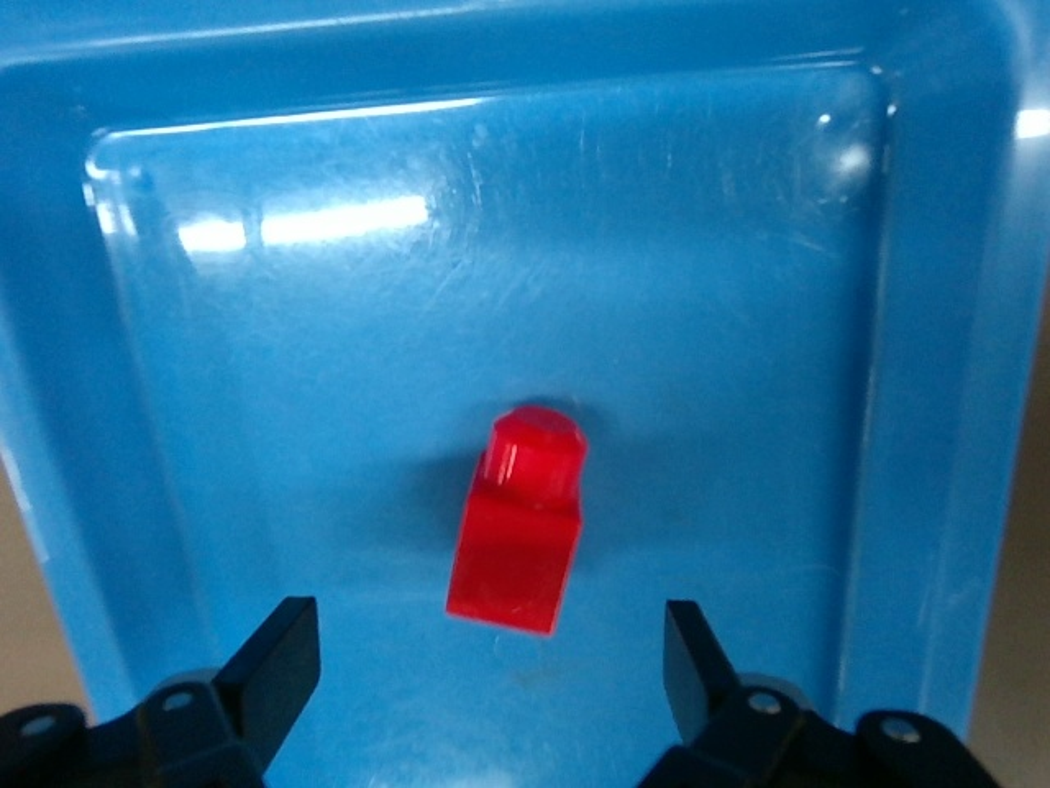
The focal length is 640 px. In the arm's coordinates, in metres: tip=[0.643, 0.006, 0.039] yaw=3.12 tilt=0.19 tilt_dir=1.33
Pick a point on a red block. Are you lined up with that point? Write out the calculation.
Red block: at (519, 534)
Where the gripper would land: (493, 620)
Gap right in the picture ≈ 0.007 m
Gap up in the picture ≈ 0.026 m
Picture right, in the arm's axes = (cos(yaw), sin(yaw)) = (cos(3.12), sin(3.12)) = (-1.000, 0.022)
Picture up, in the arm's axes = (-sin(yaw), cos(yaw)) = (-0.022, -1.000)
Move = gap right × picture right + gap up × picture up = 0.007 × (-1.000, 0.022) + 0.026 × (-0.022, -1.000) = (-0.008, -0.026) m
Target = tip + move = (0.643, 0.006) + (-0.008, -0.026) = (0.635, -0.020) m
Length of the move = √((-0.008)² + (-0.026)²) = 0.027 m
Lined up (within 0.02 m)? 0.027 ≥ 0.02, so no
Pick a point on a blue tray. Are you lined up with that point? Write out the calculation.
Blue tray: at (319, 233)
Where the gripper would land: (493, 620)
Gap right in the picture ≈ -0.047 m
Gap up in the picture ≈ 0.102 m
Picture right, in the arm's axes = (cos(yaw), sin(yaw)) = (cos(3.12), sin(3.12)) = (-1.000, 0.022)
Picture up, in the arm's axes = (-sin(yaw), cos(yaw)) = (-0.022, -1.000)
Move = gap right × picture right + gap up × picture up = -0.047 × (-1.000, 0.022) + 0.102 × (-0.022, -1.000) = (0.045, -0.103) m
Target = tip + move = (0.643, 0.006) + (0.045, -0.103) = (0.688, -0.097) m
Length of the move = √(0.045² + (-0.103)²) = 0.112 m
Lined up (within 0.02 m)? 0.112 ≥ 0.02, so no
